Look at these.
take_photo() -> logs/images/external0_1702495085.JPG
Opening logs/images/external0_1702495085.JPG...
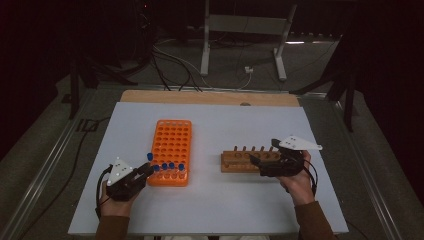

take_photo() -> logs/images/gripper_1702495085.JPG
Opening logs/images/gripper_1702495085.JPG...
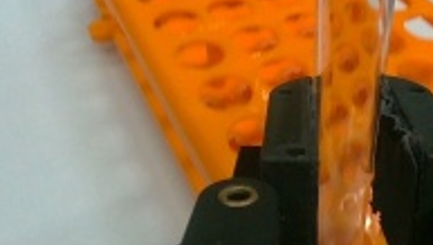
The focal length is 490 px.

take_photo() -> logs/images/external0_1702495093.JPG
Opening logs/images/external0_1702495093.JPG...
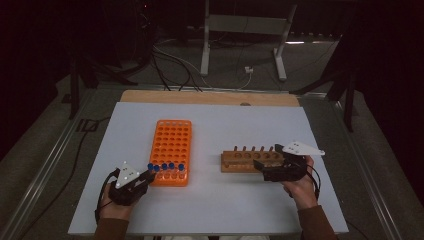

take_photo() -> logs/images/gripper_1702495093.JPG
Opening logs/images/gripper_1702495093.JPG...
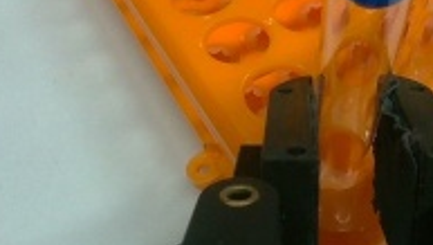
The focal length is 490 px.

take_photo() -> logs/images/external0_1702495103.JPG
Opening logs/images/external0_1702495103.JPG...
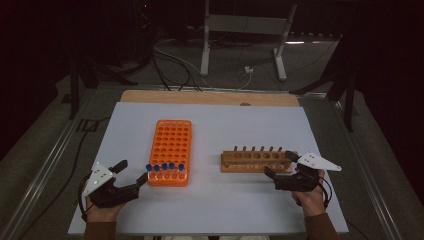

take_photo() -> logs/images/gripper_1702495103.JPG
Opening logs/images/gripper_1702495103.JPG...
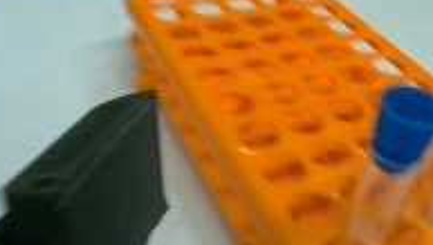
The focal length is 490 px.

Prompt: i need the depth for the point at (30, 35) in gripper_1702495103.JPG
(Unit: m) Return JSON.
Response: {"result_m": 0.357}

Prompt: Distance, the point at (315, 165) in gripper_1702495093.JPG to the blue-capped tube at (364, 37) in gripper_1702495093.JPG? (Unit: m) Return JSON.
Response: {"result_m": 0.021}

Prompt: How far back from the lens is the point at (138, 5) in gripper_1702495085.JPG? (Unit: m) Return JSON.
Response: {"result_m": 0.204}

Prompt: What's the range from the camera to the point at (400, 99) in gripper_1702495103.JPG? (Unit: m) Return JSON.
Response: {"result_m": 0.111}

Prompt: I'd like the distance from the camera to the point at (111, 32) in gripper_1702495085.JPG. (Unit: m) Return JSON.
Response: {"result_m": 0.244}

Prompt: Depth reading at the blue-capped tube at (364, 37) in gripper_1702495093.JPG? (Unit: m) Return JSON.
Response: {"result_m": 0.067}

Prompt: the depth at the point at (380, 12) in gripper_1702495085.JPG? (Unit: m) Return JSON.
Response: {"result_m": 0.069}

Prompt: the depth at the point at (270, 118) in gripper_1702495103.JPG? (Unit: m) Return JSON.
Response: {"result_m": 0.214}

